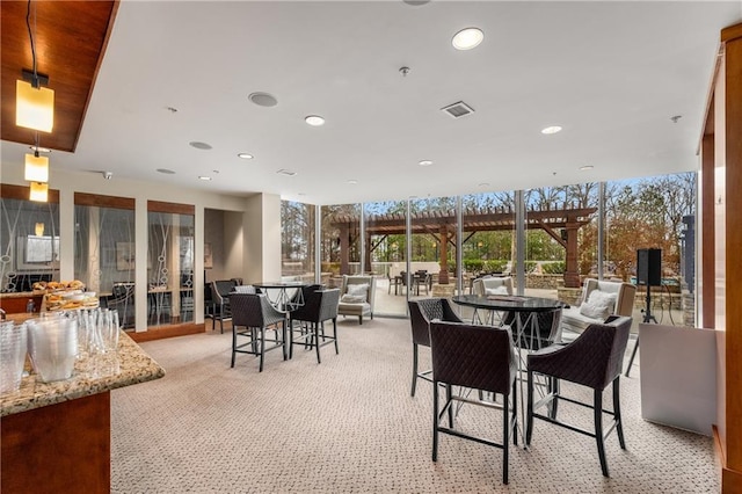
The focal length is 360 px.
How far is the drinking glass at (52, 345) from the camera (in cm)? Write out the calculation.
Endpoints: (52, 315), (52, 382)
Physical size ≈ 23.5 cm
Size in the image = 382 - 315 = 67 px
Depth = focal length × physical size / size in the image = 360 × 23.5 / 67 = 126.3 cm
